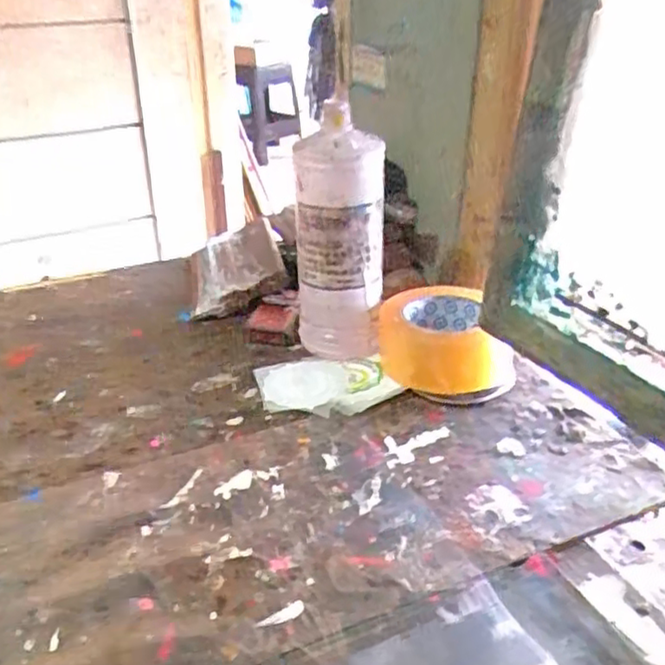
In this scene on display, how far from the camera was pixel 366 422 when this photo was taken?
1.885 feet

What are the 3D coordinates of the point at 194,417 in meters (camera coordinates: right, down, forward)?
(-0.118, 0.073, 0.580)

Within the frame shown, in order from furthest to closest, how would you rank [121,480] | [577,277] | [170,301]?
[170,301], [121,480], [577,277]

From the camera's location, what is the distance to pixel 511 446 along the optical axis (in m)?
0.543

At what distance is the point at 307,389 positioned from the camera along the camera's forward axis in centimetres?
61.8

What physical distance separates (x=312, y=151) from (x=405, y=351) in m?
0.198

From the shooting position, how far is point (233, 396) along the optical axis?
60.7 centimetres

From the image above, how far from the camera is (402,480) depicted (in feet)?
1.690

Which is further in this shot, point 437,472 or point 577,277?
point 437,472

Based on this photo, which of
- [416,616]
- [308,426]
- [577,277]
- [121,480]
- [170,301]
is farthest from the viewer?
[170,301]

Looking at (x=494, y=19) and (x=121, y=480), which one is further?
(x=494, y=19)

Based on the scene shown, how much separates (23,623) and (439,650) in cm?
24.8

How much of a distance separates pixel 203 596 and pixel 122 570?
6.1 cm

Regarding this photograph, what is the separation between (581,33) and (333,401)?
1.120 ft

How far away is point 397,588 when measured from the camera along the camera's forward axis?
1.406 ft

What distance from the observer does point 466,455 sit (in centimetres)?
53.5

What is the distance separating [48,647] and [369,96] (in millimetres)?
705

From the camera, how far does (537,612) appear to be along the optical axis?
1.352 ft

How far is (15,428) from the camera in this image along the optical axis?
0.566 meters

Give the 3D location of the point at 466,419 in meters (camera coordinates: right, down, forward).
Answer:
(0.113, 0.074, 0.573)

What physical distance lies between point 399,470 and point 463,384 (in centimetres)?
11.3

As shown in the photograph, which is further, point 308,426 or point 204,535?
point 308,426

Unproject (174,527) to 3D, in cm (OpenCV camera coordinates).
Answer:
(-11.1, 13.7, 47.4)
